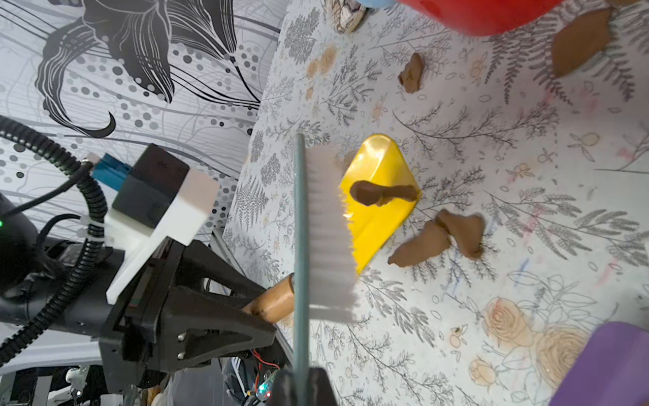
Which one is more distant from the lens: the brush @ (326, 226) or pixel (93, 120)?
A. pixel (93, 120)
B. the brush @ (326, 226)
A.

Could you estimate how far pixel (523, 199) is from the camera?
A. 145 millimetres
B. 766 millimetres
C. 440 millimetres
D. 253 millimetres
D.

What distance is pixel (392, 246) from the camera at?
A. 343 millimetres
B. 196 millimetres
A.

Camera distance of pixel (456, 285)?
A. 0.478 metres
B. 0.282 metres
B.

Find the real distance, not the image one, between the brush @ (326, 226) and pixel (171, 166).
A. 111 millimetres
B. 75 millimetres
A.

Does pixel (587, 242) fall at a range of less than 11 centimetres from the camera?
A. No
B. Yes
A.

